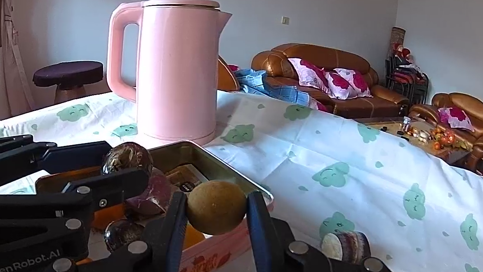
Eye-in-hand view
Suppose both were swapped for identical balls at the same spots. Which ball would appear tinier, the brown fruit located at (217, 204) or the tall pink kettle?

The tall pink kettle

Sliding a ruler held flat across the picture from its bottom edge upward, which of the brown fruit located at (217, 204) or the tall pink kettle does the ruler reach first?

The brown fruit

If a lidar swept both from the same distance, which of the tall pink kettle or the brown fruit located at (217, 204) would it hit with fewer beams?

The brown fruit

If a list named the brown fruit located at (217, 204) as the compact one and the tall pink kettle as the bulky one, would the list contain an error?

No

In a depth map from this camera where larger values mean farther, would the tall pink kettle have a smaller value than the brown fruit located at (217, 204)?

No

